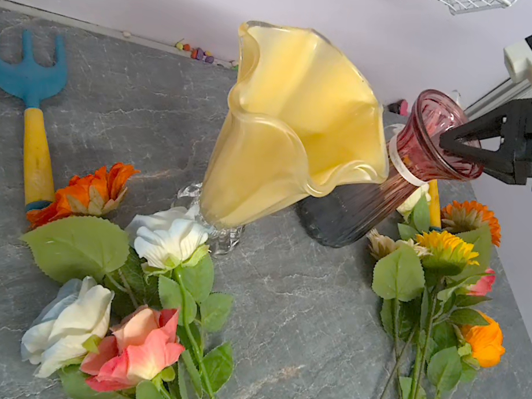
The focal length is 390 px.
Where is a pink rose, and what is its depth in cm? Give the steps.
Location: (140, 349)
Endpoints: (118, 328), (154, 377)
Apparent size = √((154 - 118)² + (377 - 328)²) = 61 px
Actual size ≈ 5.0 cm
Distance = focal length · actual size / apparent size = 390 · 5.0 / 61 = 32.0 cm
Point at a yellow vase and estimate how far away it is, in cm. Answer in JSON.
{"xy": [306, 89], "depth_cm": 34.7}
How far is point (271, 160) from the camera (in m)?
0.280
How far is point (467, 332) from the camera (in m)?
0.572
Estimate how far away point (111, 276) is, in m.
0.371
